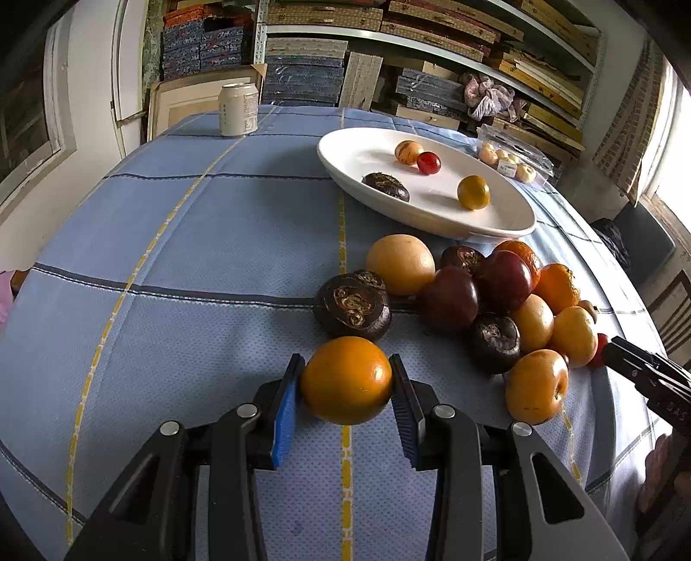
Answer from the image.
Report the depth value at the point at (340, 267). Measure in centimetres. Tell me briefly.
The depth is 18.3 centimetres.

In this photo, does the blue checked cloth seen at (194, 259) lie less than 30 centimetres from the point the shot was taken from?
Yes

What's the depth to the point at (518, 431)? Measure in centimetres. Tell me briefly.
Estimated at 6.1 centimetres.

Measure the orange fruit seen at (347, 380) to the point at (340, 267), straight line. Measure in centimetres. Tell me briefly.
~10.3 centimetres

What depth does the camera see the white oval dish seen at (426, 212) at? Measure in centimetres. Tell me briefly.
It's roughly 17.5 centimetres from the lens.

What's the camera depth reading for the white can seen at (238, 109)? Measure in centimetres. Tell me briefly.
Roughly 30.1 centimetres.

